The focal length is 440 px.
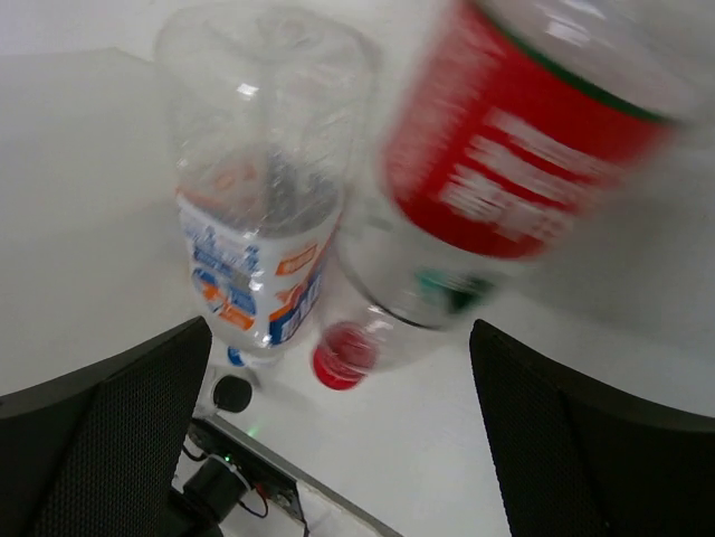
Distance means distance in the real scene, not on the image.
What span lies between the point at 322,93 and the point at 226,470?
1.511ft

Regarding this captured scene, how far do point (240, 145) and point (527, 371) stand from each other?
7.56 inches

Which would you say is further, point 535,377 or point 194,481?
point 194,481

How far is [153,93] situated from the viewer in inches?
9.99

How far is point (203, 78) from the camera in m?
0.23

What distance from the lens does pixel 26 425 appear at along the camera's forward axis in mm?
67

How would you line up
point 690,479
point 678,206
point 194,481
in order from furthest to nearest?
point 194,481 > point 678,206 > point 690,479

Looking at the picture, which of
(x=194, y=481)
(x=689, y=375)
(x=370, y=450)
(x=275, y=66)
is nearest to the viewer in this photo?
(x=689, y=375)

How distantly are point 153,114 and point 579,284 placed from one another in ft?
0.83

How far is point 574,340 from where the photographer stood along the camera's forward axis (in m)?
0.18

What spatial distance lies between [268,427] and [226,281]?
286mm

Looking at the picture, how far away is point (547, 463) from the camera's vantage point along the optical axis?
87 millimetres

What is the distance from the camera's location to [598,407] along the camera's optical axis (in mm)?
73

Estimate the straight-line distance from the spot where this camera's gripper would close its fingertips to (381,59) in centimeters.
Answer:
10.2

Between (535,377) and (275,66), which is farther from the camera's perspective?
(275,66)

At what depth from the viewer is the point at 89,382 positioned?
0.09 m

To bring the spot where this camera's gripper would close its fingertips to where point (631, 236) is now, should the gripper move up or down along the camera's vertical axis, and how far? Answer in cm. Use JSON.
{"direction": "up", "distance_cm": 3.0}

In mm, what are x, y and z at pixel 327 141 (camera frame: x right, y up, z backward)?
(-14, 62, -202)

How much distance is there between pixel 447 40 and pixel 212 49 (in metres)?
0.12

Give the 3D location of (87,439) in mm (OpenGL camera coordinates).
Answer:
(-51, -31, -82)

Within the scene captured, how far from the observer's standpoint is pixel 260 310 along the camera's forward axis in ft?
0.67

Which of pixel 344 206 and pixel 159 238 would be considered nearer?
pixel 344 206

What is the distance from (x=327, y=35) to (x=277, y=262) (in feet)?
0.31

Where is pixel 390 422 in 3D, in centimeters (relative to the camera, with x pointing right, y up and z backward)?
(2.3, -10.2, -30.3)

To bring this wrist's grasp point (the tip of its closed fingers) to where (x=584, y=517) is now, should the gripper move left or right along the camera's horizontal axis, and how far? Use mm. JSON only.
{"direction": "right", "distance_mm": 45}

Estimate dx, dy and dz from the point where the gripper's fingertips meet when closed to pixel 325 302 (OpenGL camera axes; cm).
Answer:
(-1.4, 0.0, -12.1)

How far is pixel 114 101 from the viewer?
0.28 meters
